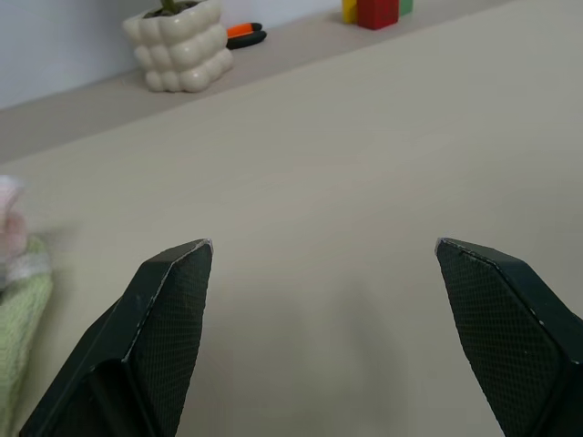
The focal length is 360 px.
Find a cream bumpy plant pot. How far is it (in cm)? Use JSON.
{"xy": [179, 54], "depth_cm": 38.4}
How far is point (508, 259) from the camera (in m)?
0.077
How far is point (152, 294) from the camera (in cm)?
6.7
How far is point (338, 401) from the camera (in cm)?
11.1
